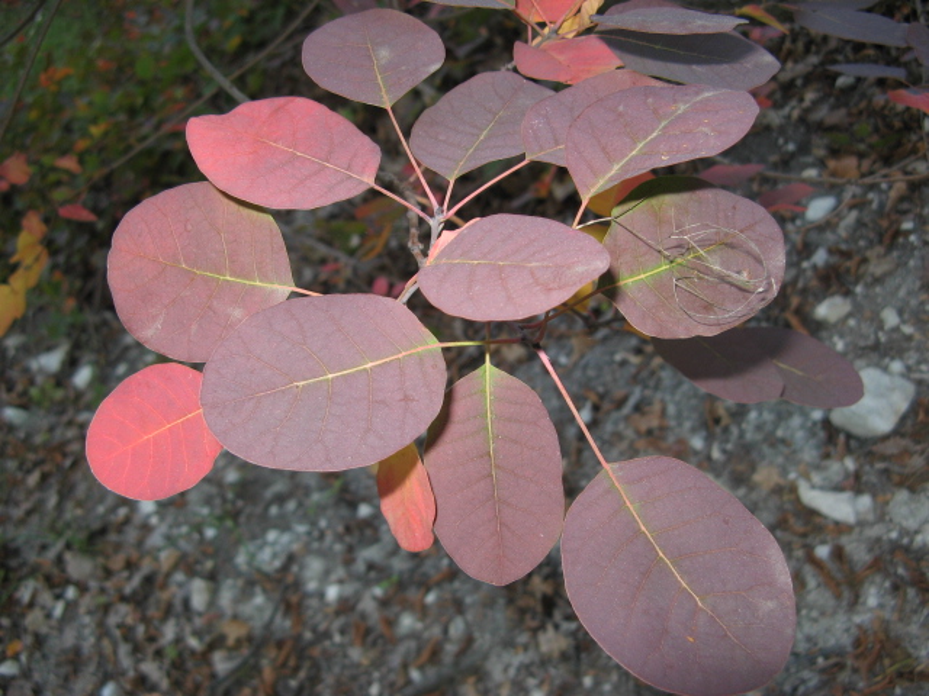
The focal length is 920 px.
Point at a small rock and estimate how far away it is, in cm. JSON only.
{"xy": [876, 405], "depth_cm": 49.7}
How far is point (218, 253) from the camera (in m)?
0.26
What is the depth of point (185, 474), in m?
0.26
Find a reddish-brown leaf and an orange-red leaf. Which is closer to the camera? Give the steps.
Reddish-brown leaf: pixel (322, 382), depth ≈ 22.9 cm
Orange-red leaf: pixel (153, 435), depth ≈ 25.5 cm
Comparison: 22.9 < 25.5
Closer: reddish-brown leaf
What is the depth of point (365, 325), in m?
0.23
